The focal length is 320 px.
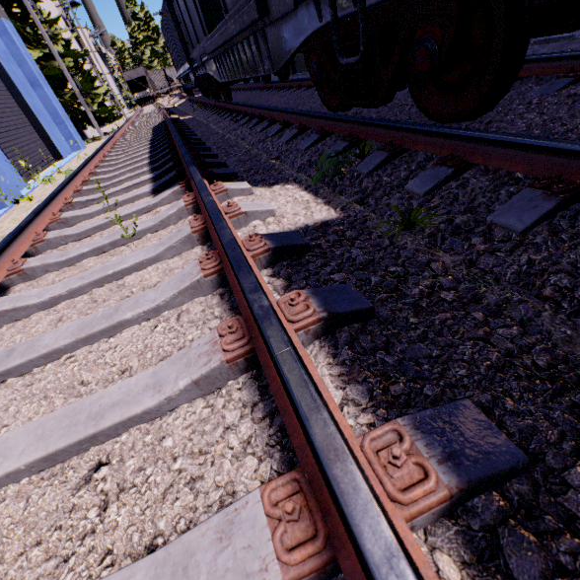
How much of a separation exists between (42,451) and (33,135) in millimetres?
16100

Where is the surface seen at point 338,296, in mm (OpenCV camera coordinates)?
(232, 32, 1516)

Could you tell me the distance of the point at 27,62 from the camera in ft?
43.6

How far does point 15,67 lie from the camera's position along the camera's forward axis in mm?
12858

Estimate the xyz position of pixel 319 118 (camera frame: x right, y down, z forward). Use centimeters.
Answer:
(40, -240, 451)

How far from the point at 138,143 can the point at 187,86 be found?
12.1m

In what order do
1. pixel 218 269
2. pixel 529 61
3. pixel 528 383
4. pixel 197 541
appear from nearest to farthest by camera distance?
1. pixel 197 541
2. pixel 528 383
3. pixel 218 269
4. pixel 529 61

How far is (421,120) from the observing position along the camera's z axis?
3650 mm

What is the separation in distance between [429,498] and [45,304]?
2833 millimetres

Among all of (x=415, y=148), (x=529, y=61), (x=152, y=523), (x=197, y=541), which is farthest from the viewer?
(x=529, y=61)

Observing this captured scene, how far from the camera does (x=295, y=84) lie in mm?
9934

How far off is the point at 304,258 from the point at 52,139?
16556 millimetres

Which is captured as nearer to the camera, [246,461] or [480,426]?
[480,426]

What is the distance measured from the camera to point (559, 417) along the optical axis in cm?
101

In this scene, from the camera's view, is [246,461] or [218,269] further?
[218,269]

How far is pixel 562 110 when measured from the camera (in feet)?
9.25

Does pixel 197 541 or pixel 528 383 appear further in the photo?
pixel 528 383

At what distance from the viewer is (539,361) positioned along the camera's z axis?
3.93ft

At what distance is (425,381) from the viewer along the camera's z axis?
118 centimetres

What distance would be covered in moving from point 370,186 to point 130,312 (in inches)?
85.6

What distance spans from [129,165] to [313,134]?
449cm

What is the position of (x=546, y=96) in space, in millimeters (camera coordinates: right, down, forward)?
(2514, -1896, 3226)

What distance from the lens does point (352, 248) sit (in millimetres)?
2102
